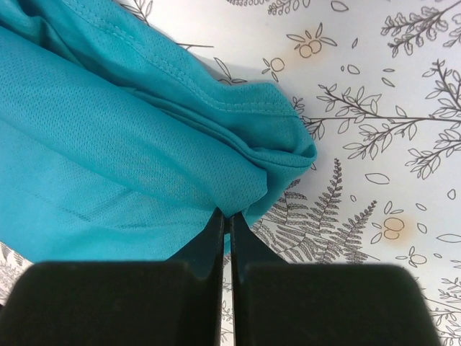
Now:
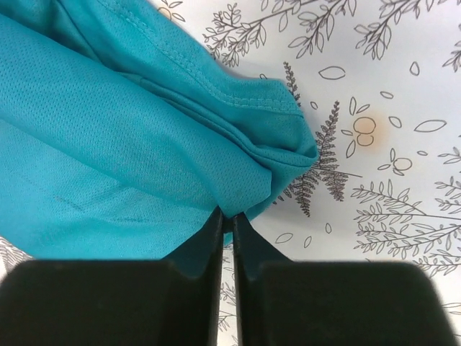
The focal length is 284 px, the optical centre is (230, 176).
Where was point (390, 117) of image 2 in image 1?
[418, 224]
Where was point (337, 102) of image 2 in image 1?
[375, 201]
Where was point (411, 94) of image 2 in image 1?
[442, 211]
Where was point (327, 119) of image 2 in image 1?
[362, 211]
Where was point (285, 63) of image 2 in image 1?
[336, 160]
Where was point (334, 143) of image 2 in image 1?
[363, 231]
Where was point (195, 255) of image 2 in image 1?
on the gripper
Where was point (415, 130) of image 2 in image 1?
[437, 238]
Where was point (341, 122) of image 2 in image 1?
[373, 217]
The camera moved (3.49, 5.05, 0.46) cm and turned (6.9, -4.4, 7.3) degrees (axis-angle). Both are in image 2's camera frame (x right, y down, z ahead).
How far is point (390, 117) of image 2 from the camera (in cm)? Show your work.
In image 1: (418, 224)
Lens distortion: small
With the camera's turn undone = (418, 224) rotated by (-6.9, 4.4, -7.3) degrees = (464, 236)
Shift in y = 236 - 117 = 119 px
Pixels from centre = 236 - 176 = 60 px
Depth = (focal length * move down - pixels from centre * move ahead) / shift = (284 * 5.05 - 60 * 0.46) / 119 = (1434.2 - 27.6) / 119 = 1406.6 / 119 = 11.8 cm
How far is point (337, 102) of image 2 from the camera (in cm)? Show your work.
In image 1: (375, 201)
Lens distortion: small
With the camera's turn undone = (375, 201) rotated by (-6.9, 4.4, -7.3) degrees = (410, 216)
Shift in y = 216 - 102 = 114 px
Pixels from centre = 216 - 176 = 40 px
Depth = (focal length * move down - pixels from centre * move ahead) / shift = (284 * 5.05 - 40 * 0.46) / 114 = (1434.2 - 18.4) / 114 = 1415.8 / 114 = 12.4 cm
